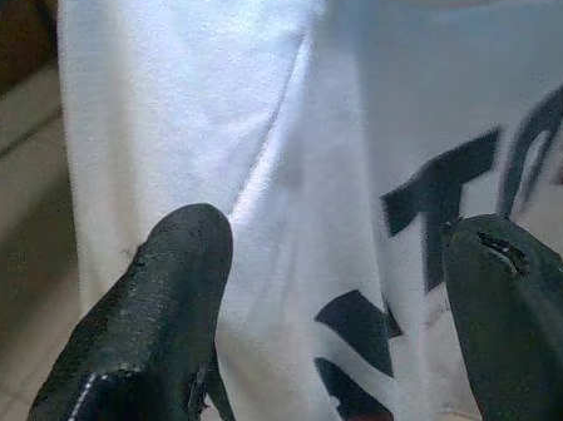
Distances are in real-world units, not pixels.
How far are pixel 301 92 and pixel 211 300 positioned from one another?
6.9 cm

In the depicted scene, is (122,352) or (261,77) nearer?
(122,352)

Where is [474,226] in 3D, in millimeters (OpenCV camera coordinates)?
(34, 3, 90)

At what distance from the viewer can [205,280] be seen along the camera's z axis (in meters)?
0.082

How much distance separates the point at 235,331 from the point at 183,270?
0.185 feet

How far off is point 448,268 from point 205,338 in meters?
0.047

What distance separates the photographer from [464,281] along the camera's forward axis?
0.293 feet

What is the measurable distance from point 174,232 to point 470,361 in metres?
0.054

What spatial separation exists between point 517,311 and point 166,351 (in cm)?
4.8

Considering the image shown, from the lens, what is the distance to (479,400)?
3.14 inches

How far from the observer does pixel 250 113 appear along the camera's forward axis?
0.126 metres

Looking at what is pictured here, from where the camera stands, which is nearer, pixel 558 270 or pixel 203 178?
pixel 558 270

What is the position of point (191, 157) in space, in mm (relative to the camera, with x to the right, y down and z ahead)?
(-21, -12, 118)

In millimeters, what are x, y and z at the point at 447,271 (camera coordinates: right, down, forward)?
(32, 12, 97)

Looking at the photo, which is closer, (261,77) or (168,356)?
(168,356)

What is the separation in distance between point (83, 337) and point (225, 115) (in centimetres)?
7.0

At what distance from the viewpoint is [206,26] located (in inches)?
4.77

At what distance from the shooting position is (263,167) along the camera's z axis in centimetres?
12.8

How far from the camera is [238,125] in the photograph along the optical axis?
0.407 feet

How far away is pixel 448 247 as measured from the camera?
0.096 meters

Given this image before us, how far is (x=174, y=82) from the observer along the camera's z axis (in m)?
0.117
